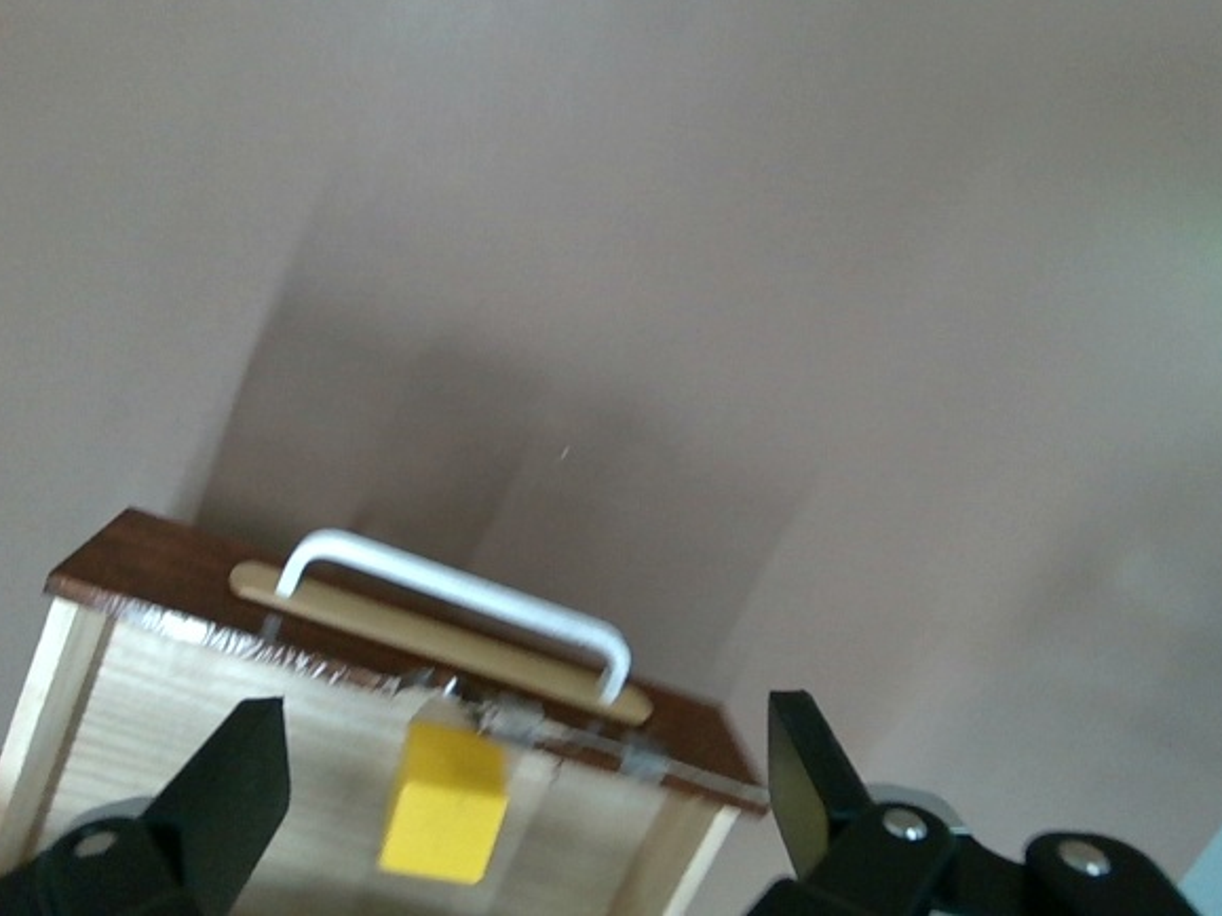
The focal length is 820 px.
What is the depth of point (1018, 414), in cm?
54.0
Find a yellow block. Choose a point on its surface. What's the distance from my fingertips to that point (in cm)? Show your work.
Where the fingertips would meet: pixel (529, 710), depth ≈ 16.4 cm
Yellow block: pixel (448, 798), depth ≈ 36.9 cm
Forward = object depth − fingertip depth = 36.9 − 16.4 = 20.5 cm
Right of the fingertips ≈ -5.1 cm
Down from the fingertips ≈ 11.6 cm
Straight-line distance = √(forward² + right² + down²) = √(20.5² + (-5.1)² + 11.6²) = 24.1 cm
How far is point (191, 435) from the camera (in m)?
0.482
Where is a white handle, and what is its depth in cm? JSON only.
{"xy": [435, 579], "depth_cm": 36.6}
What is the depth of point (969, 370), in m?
0.526
